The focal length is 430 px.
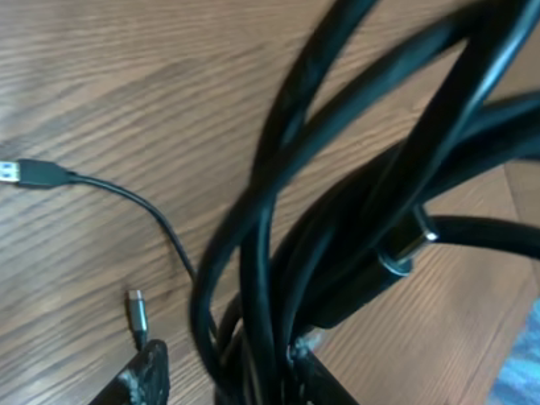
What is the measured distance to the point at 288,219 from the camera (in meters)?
0.403

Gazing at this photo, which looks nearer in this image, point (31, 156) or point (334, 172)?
point (31, 156)

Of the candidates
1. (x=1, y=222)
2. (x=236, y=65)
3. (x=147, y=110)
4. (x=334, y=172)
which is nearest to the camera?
(x=1, y=222)

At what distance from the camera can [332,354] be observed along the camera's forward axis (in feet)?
1.377

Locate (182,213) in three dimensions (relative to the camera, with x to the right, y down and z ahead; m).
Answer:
(-0.067, 0.008, 0.325)

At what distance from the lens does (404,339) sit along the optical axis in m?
0.510

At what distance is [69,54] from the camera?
0.280m

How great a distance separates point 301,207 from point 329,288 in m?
0.327

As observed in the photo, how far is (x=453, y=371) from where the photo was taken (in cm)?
58.0

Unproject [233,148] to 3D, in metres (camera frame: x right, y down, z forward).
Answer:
(-0.032, -0.046, 0.369)

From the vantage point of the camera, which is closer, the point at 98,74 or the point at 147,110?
the point at 98,74

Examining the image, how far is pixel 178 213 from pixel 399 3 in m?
0.477

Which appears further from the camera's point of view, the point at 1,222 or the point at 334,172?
the point at 334,172

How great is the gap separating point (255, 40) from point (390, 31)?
260 millimetres

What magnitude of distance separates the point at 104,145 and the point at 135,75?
0.062 m

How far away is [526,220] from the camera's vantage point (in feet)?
2.676

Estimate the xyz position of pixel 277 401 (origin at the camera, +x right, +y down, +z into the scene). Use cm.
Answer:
(0.2, 4.2, 9.0)

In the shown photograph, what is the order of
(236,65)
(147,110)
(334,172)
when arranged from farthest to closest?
1. (334,172)
2. (236,65)
3. (147,110)

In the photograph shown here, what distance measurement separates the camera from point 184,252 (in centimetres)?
31.8

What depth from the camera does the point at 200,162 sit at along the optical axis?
342 mm

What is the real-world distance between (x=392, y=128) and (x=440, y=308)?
9.53 inches

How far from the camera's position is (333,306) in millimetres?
93

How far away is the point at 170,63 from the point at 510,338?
0.690 meters
